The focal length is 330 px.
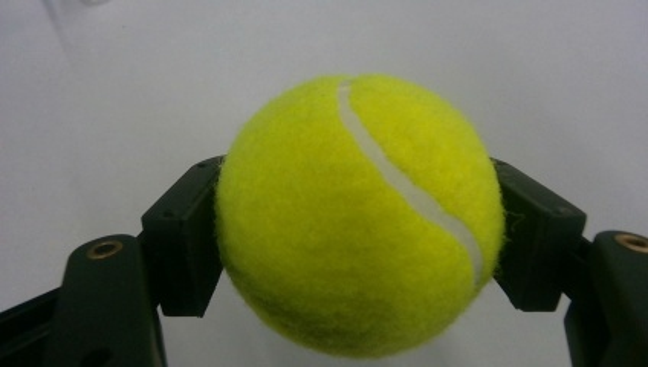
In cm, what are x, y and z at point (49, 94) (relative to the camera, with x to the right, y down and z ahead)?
(-17.0, -5.5, 20.4)

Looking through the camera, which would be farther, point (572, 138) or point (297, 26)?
point (297, 26)

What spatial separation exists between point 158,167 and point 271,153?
14.4cm

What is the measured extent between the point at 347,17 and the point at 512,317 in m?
0.187

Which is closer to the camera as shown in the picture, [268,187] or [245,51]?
[268,187]

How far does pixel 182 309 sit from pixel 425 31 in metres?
0.196

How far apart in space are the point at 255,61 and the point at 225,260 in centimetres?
15.5

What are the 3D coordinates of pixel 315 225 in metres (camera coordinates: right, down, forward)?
(-0.001, 0.008, 0.064)

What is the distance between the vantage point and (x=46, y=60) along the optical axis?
21.2cm

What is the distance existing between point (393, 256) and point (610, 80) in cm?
20.1

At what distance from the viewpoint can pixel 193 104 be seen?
7.71 inches

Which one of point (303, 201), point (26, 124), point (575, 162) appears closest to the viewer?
point (303, 201)

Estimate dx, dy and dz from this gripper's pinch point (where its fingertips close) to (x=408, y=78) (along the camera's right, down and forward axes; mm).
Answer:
(40, -66, 78)

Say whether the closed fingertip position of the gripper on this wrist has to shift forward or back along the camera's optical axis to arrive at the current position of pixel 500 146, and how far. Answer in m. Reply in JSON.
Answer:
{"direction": "forward", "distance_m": 0.063}

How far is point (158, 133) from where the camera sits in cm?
19.2

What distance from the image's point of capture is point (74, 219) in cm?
18.0

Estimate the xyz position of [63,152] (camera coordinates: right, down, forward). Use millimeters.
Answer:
(-152, -18, 192)

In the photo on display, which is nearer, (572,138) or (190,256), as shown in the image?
(190,256)

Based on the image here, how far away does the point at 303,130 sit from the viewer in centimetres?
6.6

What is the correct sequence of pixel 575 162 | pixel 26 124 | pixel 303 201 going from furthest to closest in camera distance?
1. pixel 26 124
2. pixel 575 162
3. pixel 303 201

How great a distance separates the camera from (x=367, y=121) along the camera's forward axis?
0.064 meters

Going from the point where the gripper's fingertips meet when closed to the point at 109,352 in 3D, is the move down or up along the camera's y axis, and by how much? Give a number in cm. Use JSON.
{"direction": "down", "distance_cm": 1.8}

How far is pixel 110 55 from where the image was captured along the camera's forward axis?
0.688ft

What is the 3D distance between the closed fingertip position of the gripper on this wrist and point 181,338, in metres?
0.113

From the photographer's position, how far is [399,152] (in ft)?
0.208

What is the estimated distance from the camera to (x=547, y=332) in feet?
0.485
